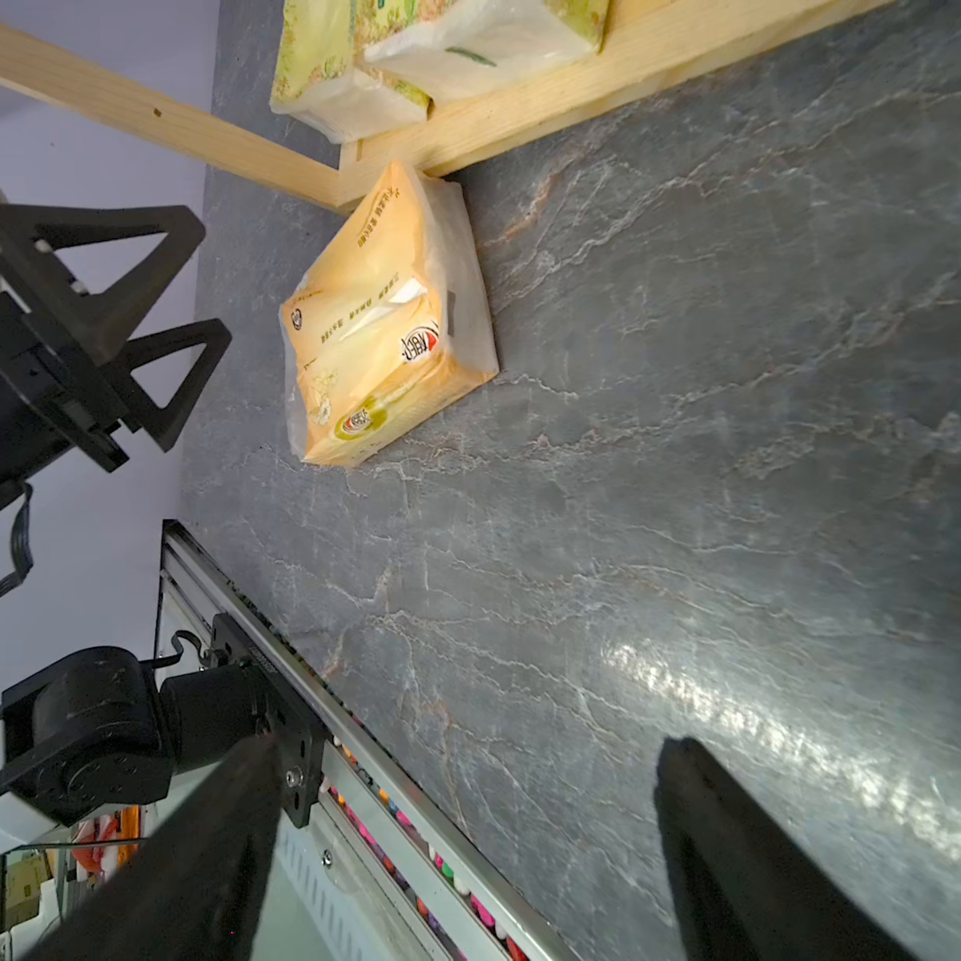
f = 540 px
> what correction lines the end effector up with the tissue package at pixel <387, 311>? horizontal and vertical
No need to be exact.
left: 0.03m, up: 0.04m
